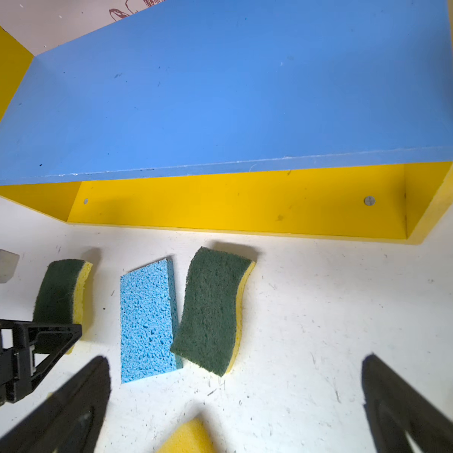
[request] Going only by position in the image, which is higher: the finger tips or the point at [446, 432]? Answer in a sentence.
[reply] The finger tips are higher in the image.
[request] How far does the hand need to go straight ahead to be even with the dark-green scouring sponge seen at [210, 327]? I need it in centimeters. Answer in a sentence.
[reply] Measured along the approach axis, the fingertips are short of the dark-green scouring sponge seen at [210, 327] by 13 cm.
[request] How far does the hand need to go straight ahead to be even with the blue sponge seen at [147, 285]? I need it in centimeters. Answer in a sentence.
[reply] Measured along the approach axis, the fingertips are short of the blue sponge seen at [147, 285] by 19 cm.
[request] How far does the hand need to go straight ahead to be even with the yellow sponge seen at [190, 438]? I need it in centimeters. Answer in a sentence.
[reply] Measured along the approach axis, the fingertips are short of the yellow sponge seen at [190, 438] by 6 cm.
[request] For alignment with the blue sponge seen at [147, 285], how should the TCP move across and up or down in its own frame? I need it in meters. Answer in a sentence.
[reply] The in-plane displacement from the gripper axis to the blue sponge seen at [147, 285] amounts to 0.11 m to the left and 0.12 m down.
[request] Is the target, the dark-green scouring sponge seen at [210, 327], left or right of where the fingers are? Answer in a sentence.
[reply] Compared with the jaws, the dark-green scouring sponge seen at [210, 327] is off to the left.
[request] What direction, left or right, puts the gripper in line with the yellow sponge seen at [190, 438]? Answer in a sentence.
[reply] The lateral correction needed for the yellow sponge seen at [190, 438] is to the left.
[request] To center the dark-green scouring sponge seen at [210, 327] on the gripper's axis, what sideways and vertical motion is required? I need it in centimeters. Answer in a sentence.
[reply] To center the dark-green scouring sponge seen at [210, 327] on the tool axis, the gripper moves 3 cm to the left and 12 cm down.
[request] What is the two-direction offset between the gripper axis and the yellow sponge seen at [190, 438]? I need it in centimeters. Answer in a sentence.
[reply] In the end effector's frame, pointing the fingers straight at the yellow sponge seen at [190, 438] calls for a shift of 4 cm to the left and 18 cm down.
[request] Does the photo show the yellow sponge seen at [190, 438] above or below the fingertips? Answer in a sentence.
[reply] The yellow sponge seen at [190, 438] appears below the fingertips in the photo.
